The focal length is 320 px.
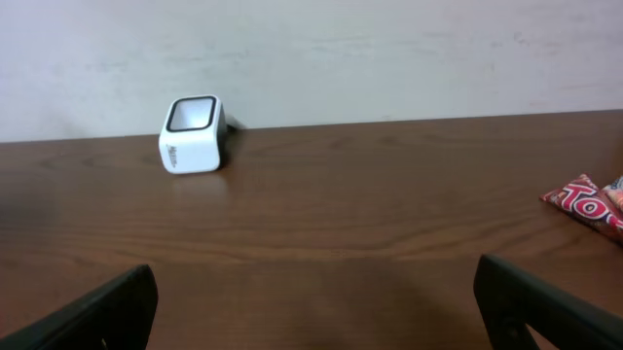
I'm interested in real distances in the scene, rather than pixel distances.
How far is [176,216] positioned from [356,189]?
23.6cm

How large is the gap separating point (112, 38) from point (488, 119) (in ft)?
2.25

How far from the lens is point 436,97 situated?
58.5 centimetres

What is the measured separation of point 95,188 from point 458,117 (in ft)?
2.08

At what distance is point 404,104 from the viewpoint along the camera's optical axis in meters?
0.59

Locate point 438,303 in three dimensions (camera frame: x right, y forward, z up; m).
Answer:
(0.112, 0.271, -0.112)

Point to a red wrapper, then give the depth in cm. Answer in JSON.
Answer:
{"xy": [584, 202], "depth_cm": 33.4}

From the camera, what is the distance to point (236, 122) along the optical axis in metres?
0.61

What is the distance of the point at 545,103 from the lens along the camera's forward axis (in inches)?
23.10

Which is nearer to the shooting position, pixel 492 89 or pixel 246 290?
pixel 246 290

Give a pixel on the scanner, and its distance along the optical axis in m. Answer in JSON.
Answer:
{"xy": [193, 135], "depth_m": 0.450}

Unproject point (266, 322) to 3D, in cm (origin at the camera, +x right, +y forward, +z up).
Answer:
(-3.6, 26.7, -12.6)

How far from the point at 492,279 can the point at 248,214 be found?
334mm

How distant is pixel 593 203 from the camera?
327mm

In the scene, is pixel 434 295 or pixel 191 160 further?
pixel 191 160

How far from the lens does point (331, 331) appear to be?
0.26m

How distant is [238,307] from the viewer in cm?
28.1

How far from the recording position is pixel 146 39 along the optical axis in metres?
0.53

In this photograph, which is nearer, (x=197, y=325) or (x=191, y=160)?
(x=197, y=325)
